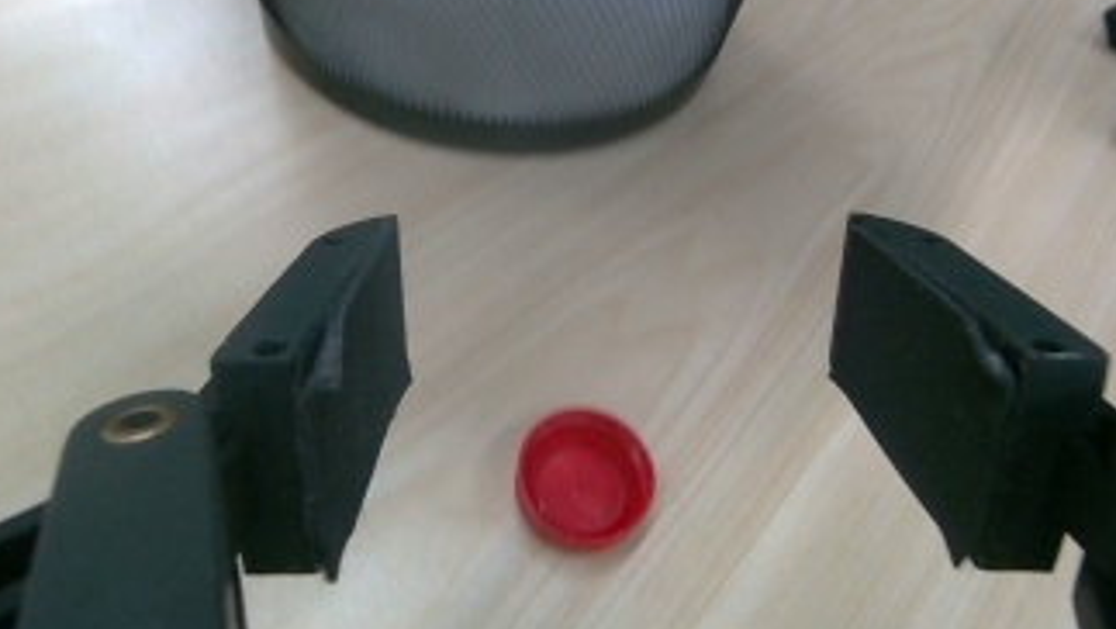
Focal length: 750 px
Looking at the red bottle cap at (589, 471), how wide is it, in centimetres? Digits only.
3.2
